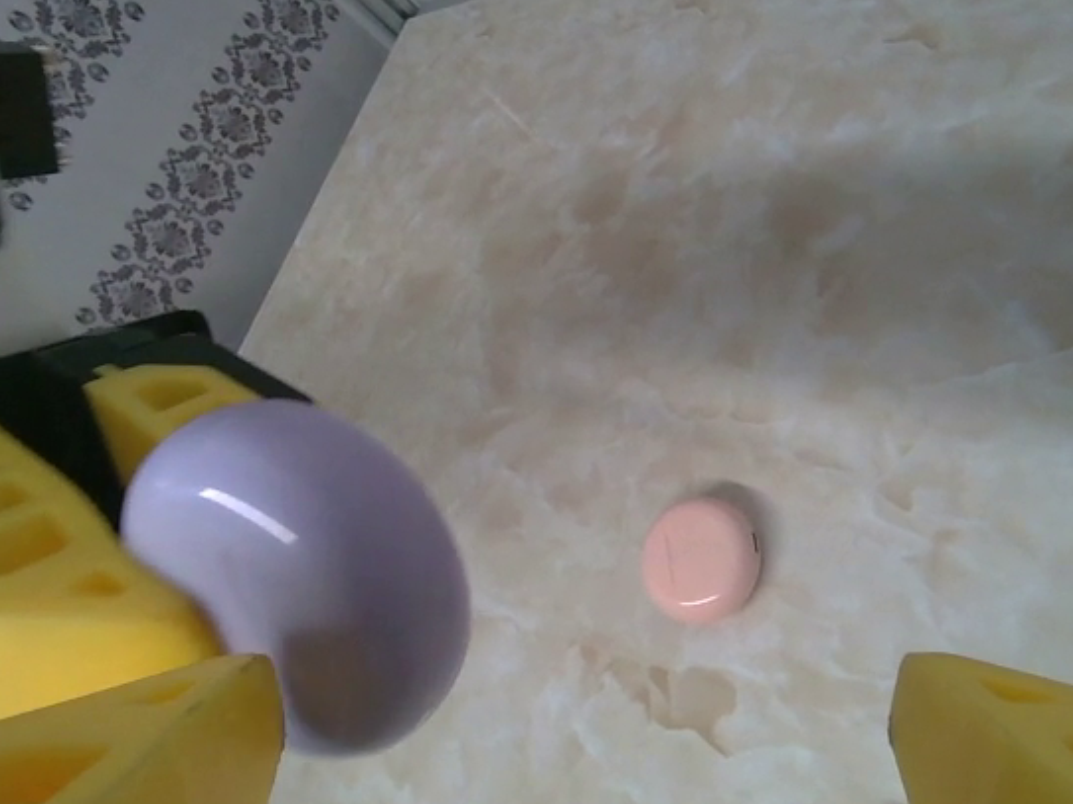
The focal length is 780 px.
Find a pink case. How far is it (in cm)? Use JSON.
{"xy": [702, 556], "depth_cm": 29.9}
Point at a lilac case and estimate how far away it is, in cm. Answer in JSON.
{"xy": [307, 569], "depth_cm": 8.7}
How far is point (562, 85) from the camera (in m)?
0.52
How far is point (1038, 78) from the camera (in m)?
0.31
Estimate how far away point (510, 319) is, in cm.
45.5
